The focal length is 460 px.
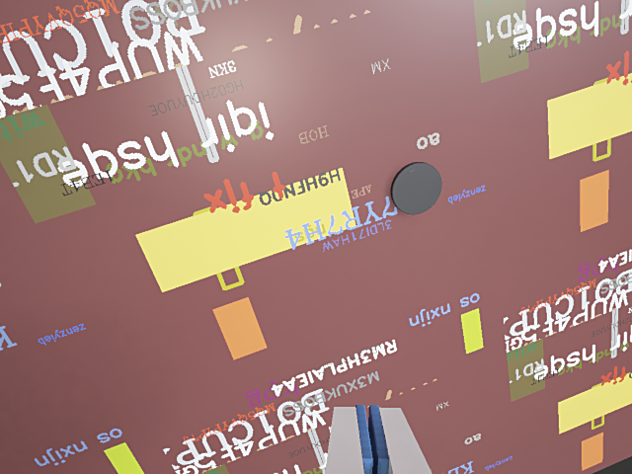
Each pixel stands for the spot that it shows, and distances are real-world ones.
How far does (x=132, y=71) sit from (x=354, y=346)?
129mm

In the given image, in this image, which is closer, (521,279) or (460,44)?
(460,44)

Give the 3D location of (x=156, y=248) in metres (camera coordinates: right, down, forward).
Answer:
(-0.054, 0.004, 0.156)

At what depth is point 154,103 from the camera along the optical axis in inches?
5.48

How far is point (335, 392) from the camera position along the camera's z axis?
19.8 cm

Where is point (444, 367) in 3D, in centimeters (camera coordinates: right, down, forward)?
(5.8, 5.9, 20.8)

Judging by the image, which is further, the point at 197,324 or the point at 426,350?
the point at 426,350

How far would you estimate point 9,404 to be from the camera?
0.16 metres

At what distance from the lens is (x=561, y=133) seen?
17.8 cm

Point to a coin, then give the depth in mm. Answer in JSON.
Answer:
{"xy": [416, 188], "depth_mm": 169}

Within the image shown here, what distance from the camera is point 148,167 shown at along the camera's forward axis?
14.6 centimetres

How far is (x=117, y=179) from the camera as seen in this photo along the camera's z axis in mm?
145

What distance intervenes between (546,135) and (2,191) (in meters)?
0.19

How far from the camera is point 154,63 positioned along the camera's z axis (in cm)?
13.5

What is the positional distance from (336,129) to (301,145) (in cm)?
1.3

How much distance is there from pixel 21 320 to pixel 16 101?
7.1 centimetres

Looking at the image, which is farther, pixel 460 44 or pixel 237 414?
pixel 237 414

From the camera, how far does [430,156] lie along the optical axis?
0.17 meters
